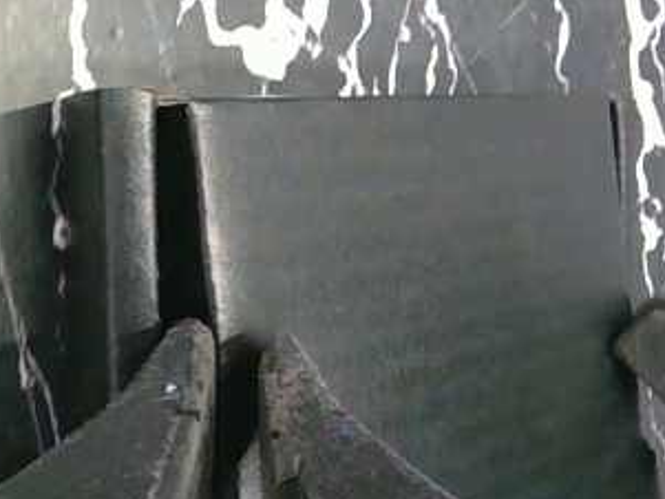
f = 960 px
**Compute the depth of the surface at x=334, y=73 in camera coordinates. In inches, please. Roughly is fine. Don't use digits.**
Eight inches

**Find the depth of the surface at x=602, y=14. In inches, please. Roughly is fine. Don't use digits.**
Ten inches

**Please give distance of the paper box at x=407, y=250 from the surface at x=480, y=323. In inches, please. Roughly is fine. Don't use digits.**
One inch

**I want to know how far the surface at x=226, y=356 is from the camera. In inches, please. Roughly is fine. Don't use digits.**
Six inches

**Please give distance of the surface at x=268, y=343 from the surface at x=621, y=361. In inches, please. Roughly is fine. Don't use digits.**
Four inches

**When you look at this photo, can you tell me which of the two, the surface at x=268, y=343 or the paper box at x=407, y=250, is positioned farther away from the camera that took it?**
The paper box at x=407, y=250

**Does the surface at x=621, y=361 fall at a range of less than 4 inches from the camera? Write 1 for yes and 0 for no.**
0

